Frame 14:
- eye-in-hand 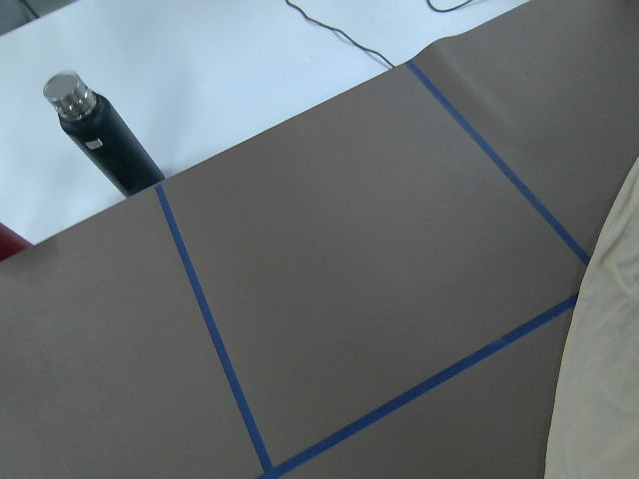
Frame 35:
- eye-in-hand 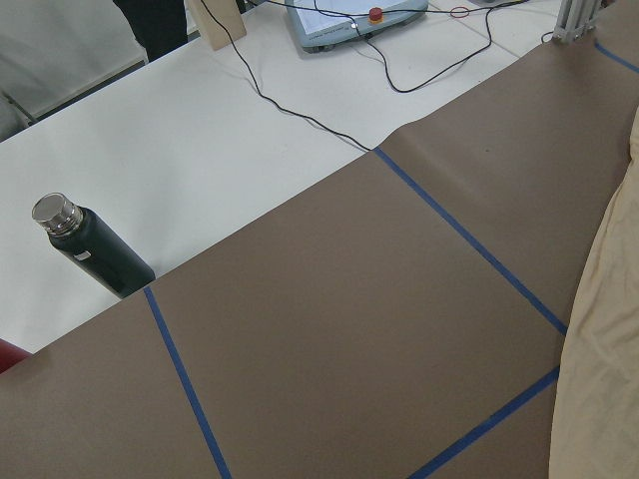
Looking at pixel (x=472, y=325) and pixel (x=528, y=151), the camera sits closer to pixel (x=472, y=325).
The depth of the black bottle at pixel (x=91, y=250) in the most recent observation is 0.638 m.
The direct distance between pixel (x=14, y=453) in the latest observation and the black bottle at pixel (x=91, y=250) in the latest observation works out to 0.265 m.
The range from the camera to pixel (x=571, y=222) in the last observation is 0.591 m.
